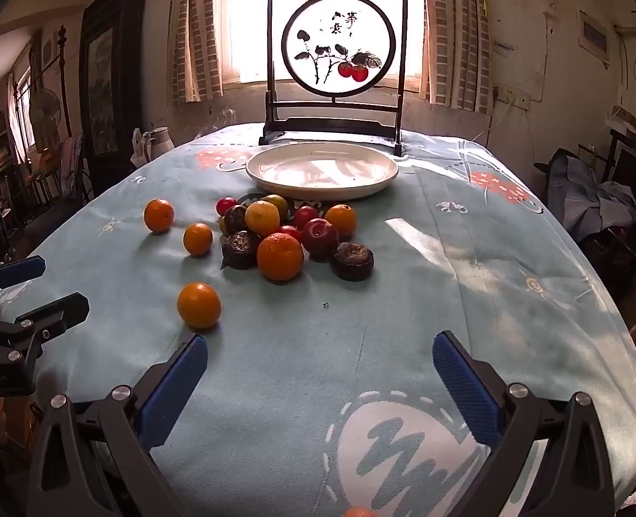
The point at (332, 431) has a depth from the camera of 5.2 in.
The depth of the point at (329, 395) is 6.2 in.
The camera sees the point at (280, 200) at a depth of 12.8 in.
The depth of the point at (340, 379) is 6.6 in.
